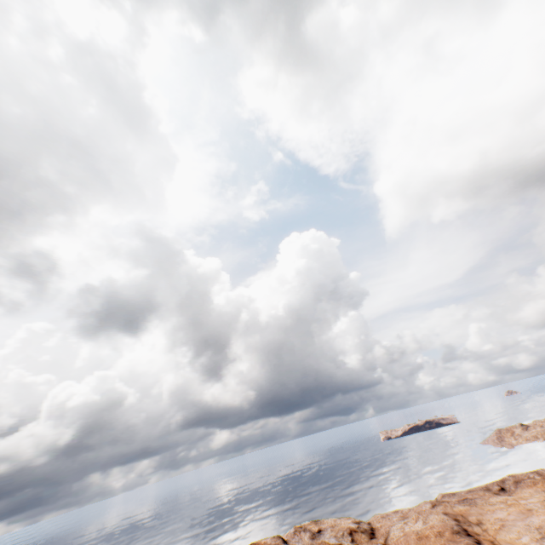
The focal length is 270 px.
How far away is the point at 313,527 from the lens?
34000 millimetres

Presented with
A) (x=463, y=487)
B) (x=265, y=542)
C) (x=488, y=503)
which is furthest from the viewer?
(x=463, y=487)

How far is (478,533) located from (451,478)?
213ft

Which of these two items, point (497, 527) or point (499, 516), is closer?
point (497, 527)

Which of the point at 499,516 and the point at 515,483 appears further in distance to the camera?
the point at 515,483

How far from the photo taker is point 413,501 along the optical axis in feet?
229

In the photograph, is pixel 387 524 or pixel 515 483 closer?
pixel 387 524

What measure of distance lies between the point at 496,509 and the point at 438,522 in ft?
33.7

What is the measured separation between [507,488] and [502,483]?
1725 millimetres

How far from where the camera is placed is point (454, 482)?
2965 inches

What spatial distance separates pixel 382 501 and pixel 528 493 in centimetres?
4478

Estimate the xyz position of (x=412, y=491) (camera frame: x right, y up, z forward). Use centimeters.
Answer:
(3933, -6156, 7650)

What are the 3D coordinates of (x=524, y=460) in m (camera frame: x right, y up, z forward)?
(71.91, -53.66, 77.88)

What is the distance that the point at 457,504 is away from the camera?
36.3 meters

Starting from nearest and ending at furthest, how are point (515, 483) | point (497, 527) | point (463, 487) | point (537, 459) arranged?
point (497, 527)
point (515, 483)
point (463, 487)
point (537, 459)

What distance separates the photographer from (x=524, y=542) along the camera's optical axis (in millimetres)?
26469

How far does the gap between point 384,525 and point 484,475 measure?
6189 cm

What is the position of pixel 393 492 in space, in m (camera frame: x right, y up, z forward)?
(35.43, -64.27, 79.56)

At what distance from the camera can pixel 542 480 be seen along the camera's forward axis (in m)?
44.8

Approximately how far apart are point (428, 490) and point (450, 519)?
5737 centimetres

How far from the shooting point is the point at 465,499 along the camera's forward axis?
3866 centimetres

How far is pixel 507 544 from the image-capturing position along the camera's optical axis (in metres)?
26.8

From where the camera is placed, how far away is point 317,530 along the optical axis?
110 feet
